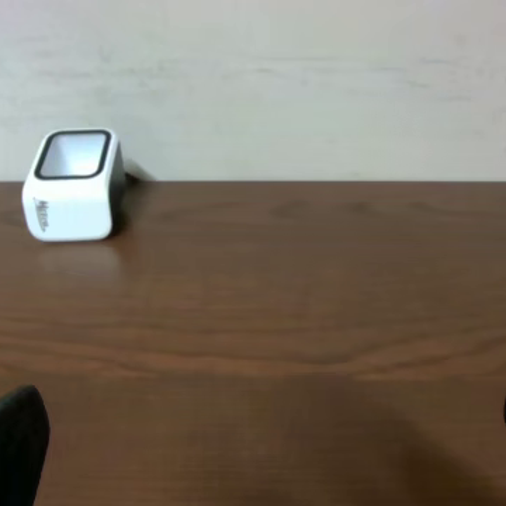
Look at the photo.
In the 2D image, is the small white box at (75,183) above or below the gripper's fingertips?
Above
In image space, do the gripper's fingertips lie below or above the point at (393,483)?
Above
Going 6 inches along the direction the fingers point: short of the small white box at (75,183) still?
Yes
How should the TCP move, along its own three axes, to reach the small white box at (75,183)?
Left by 7.5 inches / down by 2.2 inches / forward by 14.4 inches
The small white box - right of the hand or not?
No
